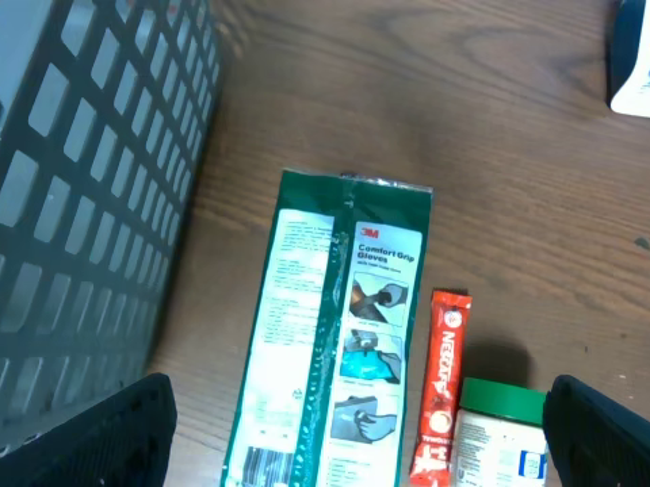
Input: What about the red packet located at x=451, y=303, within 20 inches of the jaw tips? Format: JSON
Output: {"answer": true}
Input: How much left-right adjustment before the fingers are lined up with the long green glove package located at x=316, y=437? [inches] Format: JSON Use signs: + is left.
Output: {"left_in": 1.2}
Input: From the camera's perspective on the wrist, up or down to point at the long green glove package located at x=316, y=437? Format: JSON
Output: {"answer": "down"}
